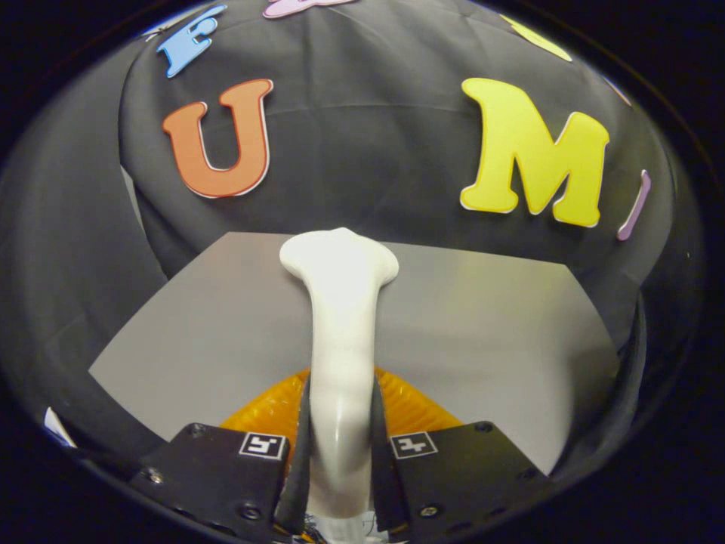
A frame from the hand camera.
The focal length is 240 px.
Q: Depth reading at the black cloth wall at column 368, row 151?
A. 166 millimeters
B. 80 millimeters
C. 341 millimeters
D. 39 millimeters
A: C. 341 millimeters
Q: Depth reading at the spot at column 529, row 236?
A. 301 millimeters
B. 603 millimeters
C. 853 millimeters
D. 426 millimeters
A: D. 426 millimeters
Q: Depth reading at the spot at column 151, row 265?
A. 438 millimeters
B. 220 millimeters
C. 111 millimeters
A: A. 438 millimeters
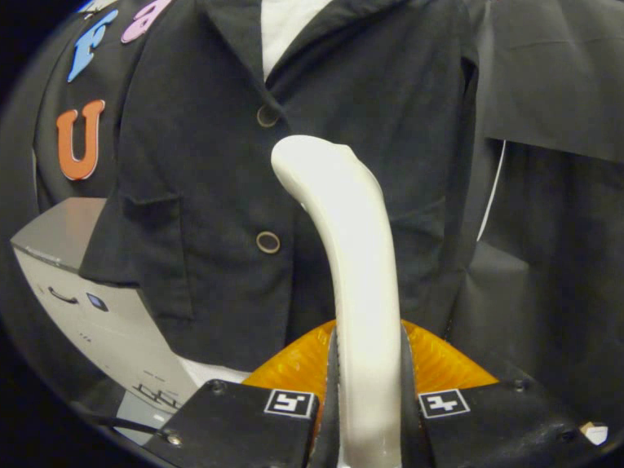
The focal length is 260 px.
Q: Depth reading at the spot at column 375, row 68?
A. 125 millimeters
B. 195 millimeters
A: B. 195 millimeters
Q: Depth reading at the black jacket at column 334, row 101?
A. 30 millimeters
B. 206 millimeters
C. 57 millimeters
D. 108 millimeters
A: B. 206 millimeters
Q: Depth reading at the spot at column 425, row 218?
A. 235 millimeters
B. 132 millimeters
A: A. 235 millimeters
